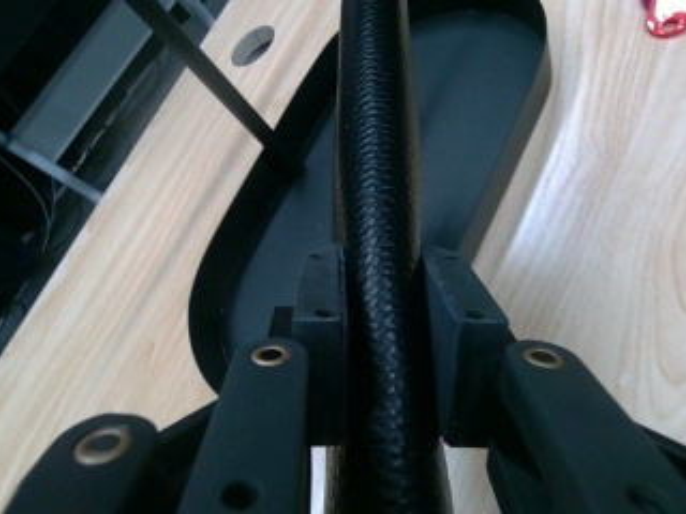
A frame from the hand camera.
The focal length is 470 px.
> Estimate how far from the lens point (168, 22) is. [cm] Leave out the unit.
22.6
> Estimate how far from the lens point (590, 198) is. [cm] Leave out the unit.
22.9
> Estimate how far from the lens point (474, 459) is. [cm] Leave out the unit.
20.3
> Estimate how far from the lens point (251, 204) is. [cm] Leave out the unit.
31.0
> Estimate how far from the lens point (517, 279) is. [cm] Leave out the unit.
22.9
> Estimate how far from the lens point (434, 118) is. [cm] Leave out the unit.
29.4
